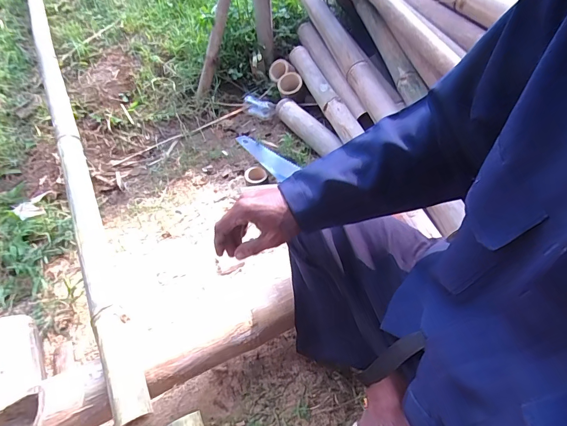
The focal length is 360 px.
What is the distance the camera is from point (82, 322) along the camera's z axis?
0.712 meters

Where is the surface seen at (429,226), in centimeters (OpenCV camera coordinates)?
(29.4, 2.7, 71.9)

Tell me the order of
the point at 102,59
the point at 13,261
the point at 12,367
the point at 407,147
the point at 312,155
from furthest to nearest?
the point at 102,59 > the point at 312,155 > the point at 13,261 > the point at 12,367 > the point at 407,147

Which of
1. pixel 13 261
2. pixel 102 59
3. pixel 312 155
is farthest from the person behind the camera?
pixel 102 59

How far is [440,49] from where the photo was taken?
0.778m

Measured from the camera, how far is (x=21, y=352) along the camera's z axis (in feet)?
1.973

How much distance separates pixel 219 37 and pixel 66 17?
0.859 metres

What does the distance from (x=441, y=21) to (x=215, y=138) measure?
0.676 meters

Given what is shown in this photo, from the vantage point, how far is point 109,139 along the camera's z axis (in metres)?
1.086

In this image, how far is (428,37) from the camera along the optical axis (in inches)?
31.67

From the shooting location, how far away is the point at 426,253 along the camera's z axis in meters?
0.489

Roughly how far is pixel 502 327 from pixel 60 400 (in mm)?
537

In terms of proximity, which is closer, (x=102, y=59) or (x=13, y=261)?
(x=13, y=261)

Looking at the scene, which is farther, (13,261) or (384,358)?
(13,261)

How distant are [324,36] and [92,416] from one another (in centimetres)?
109.2

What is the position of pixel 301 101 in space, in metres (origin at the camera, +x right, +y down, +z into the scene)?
(0.055, -0.345, 1.102)

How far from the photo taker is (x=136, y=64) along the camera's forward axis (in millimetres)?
1221

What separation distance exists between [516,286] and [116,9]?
1656mm

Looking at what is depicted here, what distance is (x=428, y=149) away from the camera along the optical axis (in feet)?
1.348

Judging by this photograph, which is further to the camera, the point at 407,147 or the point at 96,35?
the point at 96,35

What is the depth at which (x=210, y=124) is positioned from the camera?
1.144m

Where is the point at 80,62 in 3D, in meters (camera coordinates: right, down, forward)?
(-0.718, -0.533, 1.265)

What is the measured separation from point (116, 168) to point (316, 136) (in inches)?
23.06
